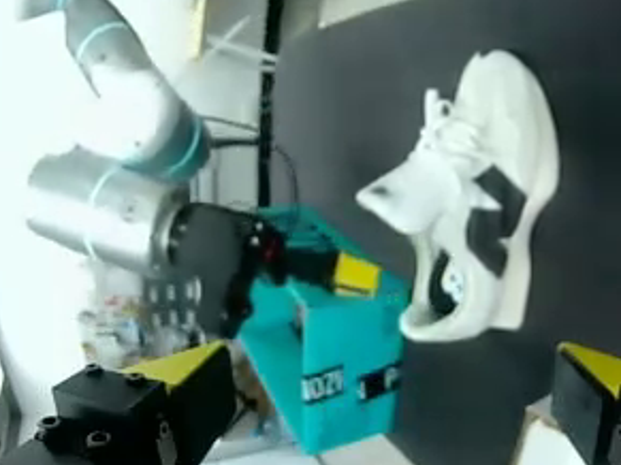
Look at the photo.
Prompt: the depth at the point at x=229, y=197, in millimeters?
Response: 3420 millimeters

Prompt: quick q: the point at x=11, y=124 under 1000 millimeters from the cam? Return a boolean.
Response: false

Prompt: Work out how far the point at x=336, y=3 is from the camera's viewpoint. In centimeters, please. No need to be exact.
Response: 233 centimeters

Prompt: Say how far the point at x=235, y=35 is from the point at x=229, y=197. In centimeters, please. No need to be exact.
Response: 123 centimeters

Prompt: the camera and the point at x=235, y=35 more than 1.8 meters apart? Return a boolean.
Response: true

